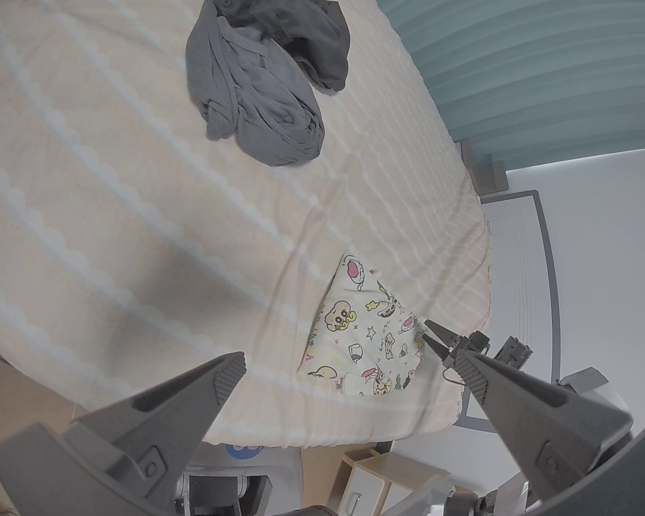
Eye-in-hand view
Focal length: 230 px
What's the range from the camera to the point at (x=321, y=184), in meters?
about 0.349 meters

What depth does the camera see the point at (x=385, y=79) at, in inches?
about 22.3 inches

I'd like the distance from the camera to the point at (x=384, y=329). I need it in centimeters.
about 39.1 centimeters

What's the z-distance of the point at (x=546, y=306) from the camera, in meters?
about 0.802 meters

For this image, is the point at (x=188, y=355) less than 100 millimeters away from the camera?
no

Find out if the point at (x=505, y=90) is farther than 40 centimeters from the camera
yes

